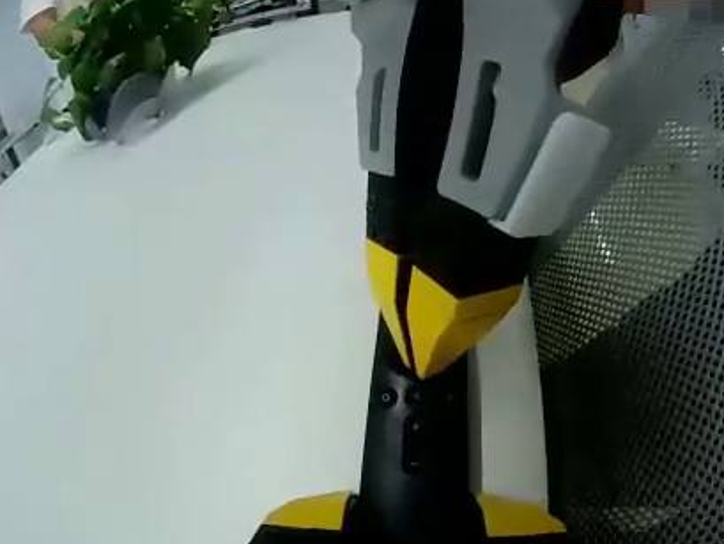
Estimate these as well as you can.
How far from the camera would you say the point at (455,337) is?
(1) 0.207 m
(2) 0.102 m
(2)
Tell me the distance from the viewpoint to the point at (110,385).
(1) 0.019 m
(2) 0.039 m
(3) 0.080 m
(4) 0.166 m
(4)
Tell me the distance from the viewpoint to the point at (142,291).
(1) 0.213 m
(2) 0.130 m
(1)
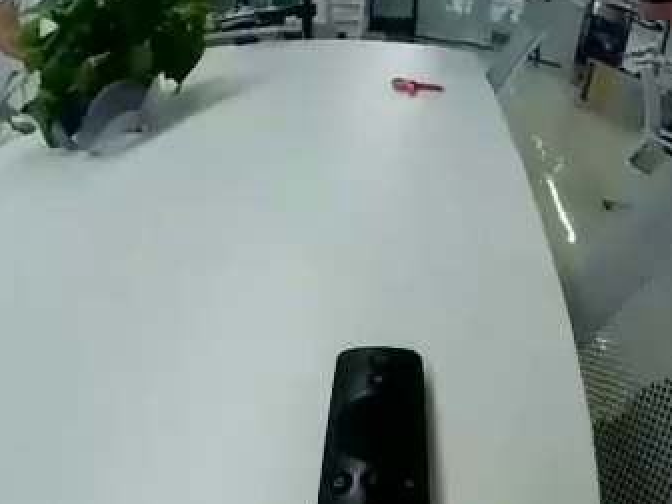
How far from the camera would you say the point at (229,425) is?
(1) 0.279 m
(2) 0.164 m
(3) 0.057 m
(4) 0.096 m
(2)
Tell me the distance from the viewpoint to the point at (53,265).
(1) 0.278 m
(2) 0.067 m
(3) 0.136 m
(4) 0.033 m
(1)
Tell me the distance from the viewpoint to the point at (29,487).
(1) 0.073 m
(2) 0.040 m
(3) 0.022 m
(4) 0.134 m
(4)
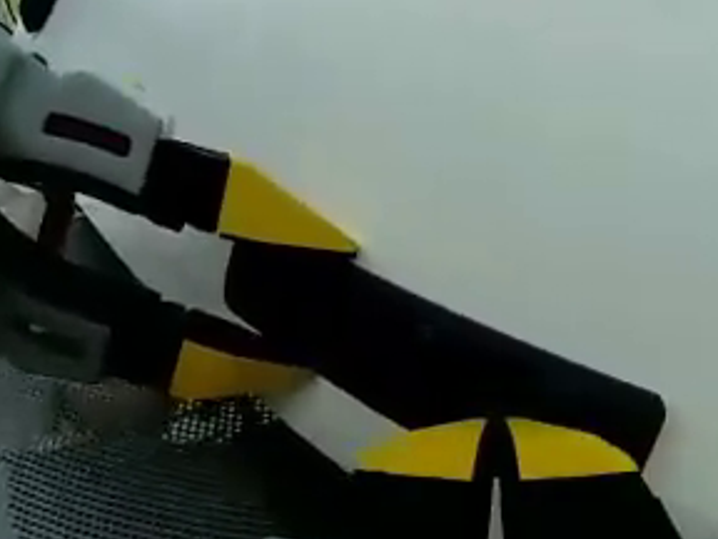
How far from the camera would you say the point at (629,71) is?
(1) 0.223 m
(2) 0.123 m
(2)
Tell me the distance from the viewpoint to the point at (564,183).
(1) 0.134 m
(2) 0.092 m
(1)
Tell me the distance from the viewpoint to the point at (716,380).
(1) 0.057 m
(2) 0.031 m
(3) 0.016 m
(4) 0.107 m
(4)
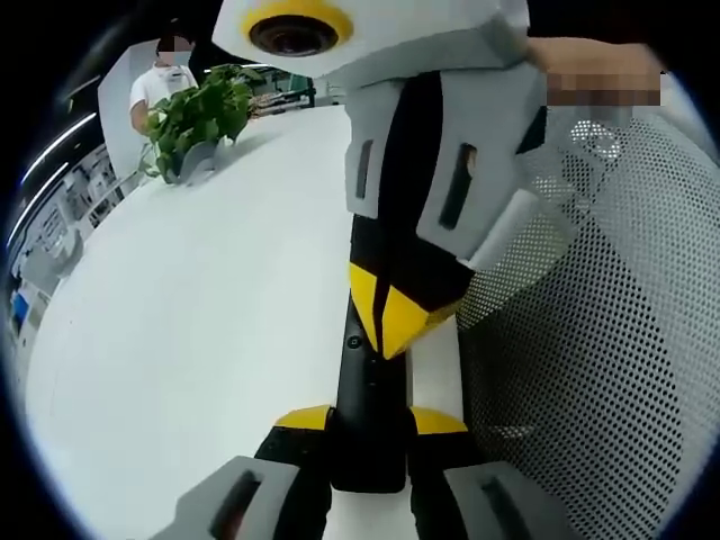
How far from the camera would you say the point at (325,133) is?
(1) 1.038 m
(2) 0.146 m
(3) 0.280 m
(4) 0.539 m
(4)
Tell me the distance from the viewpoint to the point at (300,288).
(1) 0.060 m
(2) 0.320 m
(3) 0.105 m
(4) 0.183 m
(4)
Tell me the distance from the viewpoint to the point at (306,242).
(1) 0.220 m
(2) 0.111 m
(1)
